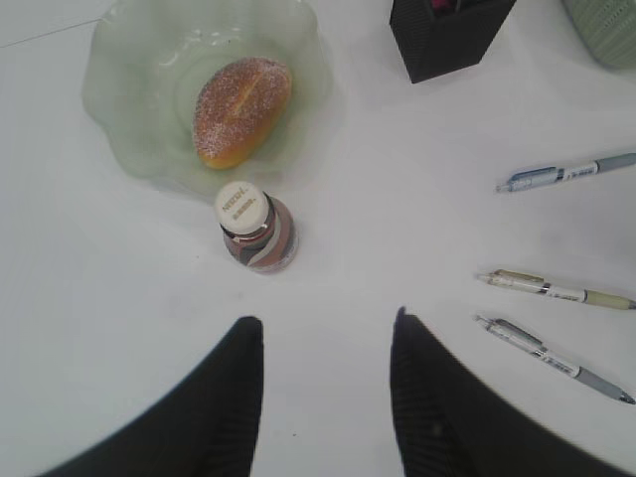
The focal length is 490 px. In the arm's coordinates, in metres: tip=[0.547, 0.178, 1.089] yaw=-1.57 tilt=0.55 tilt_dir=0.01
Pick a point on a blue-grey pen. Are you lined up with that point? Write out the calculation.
Blue-grey pen: pixel (547, 176)
Where the gripper would land: (323, 324)
Gap right in the image: about 0.206 m
Gap up in the image: about 0.137 m
Image right, in the arm's axes = (cos(yaw), sin(yaw)) = (cos(-1.57), sin(-1.57)) = (0.001, -1.000)
Image up, in the arm's axes = (-sin(yaw), cos(yaw)) = (1.000, 0.001)
Move = gap right * image right + gap up * image up = 0.206 * (0.001, -1.000) + 0.137 * (1.000, 0.001) = (0.137, -0.206) m
Target = tip + move = (0.547, 0.178) + (0.137, -0.206) = (0.684, -0.028) m
Length of the move = sqrt(0.137^2 + (-0.206)^2) = 0.247 m
Lined up (within 0.02 m)? 0.247 >= 0.02, so no
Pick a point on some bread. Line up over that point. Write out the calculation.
Bread: pixel (241, 103)
Where the gripper would land: (323, 324)
Gap right in the image: about -0.071 m
Gap up in the image: about 0.183 m
Image right, in the arm's axes = (cos(yaw), sin(yaw)) = (cos(-1.57), sin(-1.57)) = (0.001, -1.000)
Image up, in the arm's axes = (-sin(yaw), cos(yaw)) = (1.000, 0.001)
Move = gap right * image right + gap up * image up = -0.071 * (0.001, -1.000) + 0.183 * (1.000, 0.001) = (0.183, 0.071) m
Target = tip + move = (0.547, 0.178) + (0.183, 0.071) = (0.730, 0.249) m
Length of the move = sqrt(0.183^2 + 0.071^2) = 0.196 m
Lined up before the move (within 0.02 m)? 0.196 >= 0.02, so no
